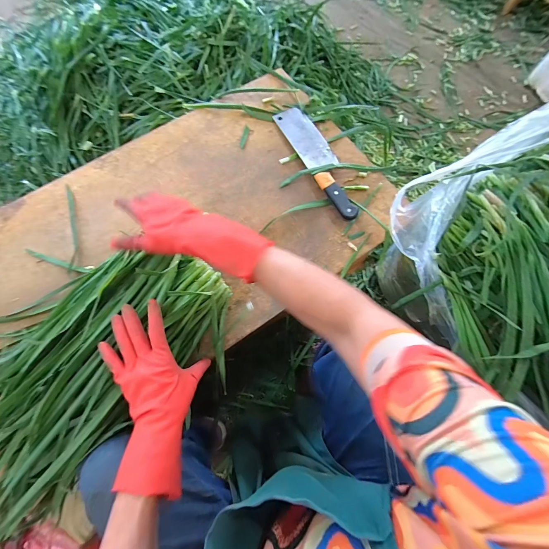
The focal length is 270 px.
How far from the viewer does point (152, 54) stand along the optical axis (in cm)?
71.8

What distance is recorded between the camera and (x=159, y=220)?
30.4 centimetres

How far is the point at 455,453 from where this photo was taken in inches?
6.62

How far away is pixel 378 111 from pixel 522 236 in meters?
0.816

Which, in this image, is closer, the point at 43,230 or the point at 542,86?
the point at 43,230

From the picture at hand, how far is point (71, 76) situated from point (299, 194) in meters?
0.794

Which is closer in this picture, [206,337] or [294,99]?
[206,337]

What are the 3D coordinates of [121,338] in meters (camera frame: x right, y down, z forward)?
(-0.199, 0.083, 0.338)

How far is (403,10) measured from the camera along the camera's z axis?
1.141 m

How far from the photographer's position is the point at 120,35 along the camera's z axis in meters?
0.729

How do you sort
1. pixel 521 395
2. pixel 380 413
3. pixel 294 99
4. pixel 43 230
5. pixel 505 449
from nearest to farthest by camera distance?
pixel 505 449
pixel 380 413
pixel 521 395
pixel 43 230
pixel 294 99

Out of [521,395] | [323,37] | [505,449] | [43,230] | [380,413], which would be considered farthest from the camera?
[323,37]

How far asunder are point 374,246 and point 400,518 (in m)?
0.369

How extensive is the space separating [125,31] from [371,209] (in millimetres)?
897

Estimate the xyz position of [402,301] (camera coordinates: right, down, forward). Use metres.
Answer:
(0.210, 0.043, 0.453)

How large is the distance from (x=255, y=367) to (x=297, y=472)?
44.1 cm

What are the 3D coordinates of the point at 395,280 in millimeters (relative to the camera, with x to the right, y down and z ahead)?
(264, 11, 598)

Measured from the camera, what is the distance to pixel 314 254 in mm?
470

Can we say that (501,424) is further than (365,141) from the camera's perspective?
No

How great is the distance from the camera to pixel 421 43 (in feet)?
3.605

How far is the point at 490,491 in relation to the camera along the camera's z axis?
0.499 ft

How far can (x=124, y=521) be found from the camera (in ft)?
0.859

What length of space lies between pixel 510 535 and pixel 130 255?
1.409 ft
